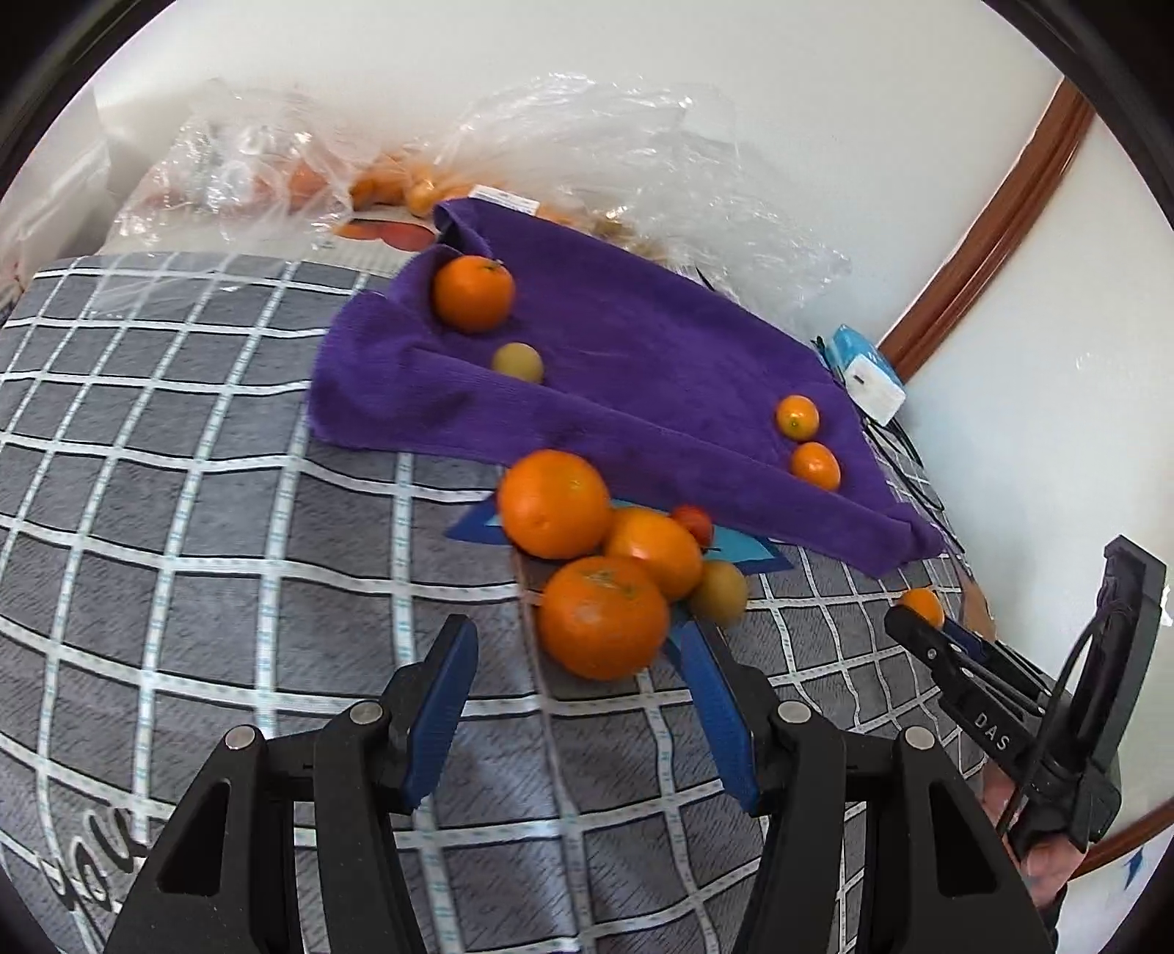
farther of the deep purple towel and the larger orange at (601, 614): deep purple towel
